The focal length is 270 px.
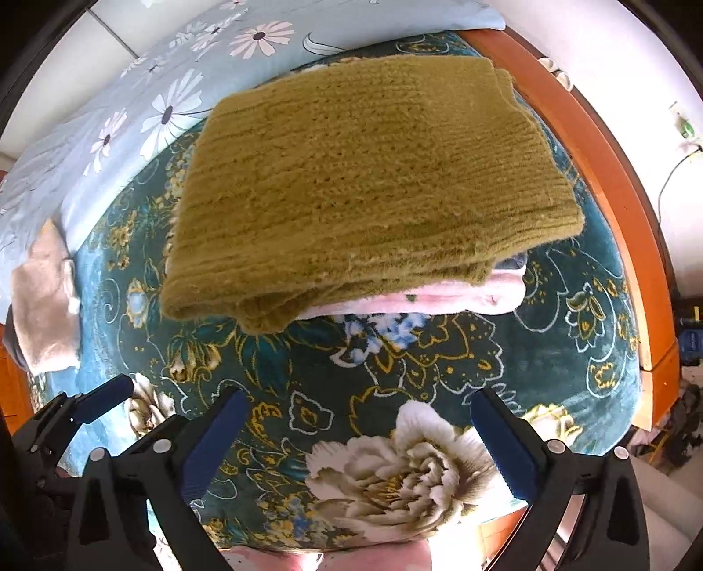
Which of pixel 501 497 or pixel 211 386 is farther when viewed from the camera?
pixel 211 386

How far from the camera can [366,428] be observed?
24.5 centimetres

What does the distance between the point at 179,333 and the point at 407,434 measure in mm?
307

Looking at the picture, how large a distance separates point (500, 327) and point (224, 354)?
30.4cm

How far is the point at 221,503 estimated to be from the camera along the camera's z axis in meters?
0.268

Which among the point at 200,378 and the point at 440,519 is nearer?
the point at 440,519

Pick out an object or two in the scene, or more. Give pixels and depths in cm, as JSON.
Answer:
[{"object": "bed", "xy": [549, 352], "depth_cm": 22.2}]

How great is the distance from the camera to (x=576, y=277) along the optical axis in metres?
0.226

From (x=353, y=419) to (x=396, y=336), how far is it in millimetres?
92

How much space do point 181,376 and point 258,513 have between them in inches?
8.27

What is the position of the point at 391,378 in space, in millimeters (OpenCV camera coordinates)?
(37, 67, 248)

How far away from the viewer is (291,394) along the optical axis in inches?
10.41

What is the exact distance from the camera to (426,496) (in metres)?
0.215

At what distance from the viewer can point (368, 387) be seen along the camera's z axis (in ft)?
0.822

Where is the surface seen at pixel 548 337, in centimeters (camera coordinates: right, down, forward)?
(20.3, 3.1, 22.4)

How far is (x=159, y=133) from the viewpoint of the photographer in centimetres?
34.5

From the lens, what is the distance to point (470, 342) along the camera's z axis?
0.240m
